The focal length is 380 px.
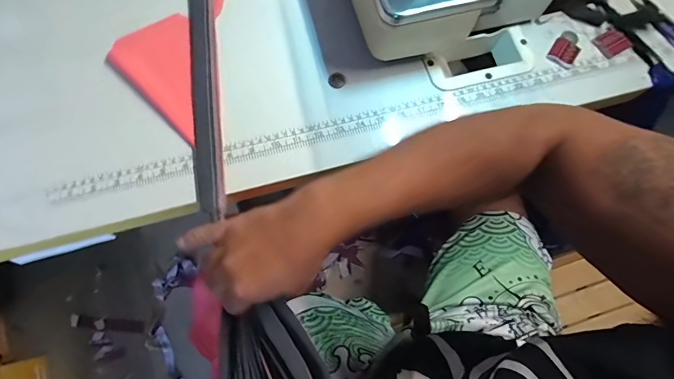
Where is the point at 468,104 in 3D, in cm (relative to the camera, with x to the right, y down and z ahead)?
(15.7, -10.2, 46.4)

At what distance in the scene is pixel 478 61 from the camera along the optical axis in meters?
0.546

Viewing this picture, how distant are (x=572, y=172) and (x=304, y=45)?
325 millimetres

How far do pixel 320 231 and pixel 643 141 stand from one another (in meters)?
0.234

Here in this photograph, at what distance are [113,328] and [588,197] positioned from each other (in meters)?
1.157

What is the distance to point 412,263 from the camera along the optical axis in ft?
3.624

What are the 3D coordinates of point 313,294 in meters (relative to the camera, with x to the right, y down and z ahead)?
(-0.040, 0.177, 0.635)

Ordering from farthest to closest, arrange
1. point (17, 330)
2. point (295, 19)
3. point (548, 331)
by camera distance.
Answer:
point (17, 330) → point (548, 331) → point (295, 19)

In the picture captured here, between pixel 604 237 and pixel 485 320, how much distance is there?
328mm

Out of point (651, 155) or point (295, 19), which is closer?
point (651, 155)

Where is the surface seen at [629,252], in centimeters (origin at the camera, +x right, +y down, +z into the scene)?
(18.9, 4.1, 25.5)

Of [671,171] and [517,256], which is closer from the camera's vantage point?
[671,171]

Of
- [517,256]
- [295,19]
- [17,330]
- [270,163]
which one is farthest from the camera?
[17,330]

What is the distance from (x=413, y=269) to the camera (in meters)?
1.103

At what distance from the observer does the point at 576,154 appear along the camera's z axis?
288mm

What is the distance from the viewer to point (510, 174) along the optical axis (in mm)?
307

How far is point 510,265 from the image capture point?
0.612 metres

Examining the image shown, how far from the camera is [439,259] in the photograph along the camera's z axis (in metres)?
0.695

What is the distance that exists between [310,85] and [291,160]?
0.102 meters

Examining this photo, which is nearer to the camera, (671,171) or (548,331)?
(671,171)

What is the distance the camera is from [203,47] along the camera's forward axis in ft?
1.484

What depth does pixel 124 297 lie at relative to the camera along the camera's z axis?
1073mm

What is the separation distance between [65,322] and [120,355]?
0.575 ft
